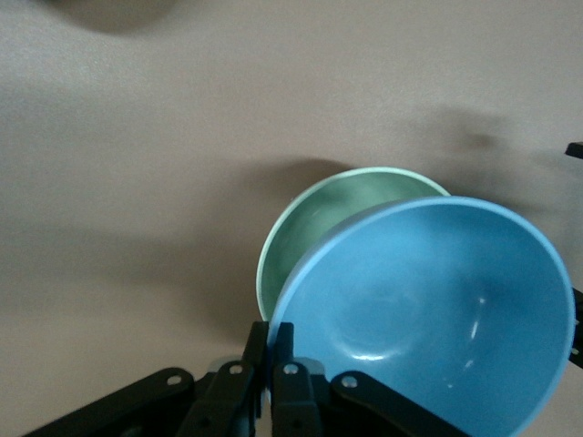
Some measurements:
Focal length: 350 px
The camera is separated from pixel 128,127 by 0.22m.
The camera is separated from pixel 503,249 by 0.16m.
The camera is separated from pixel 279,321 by 0.14m.
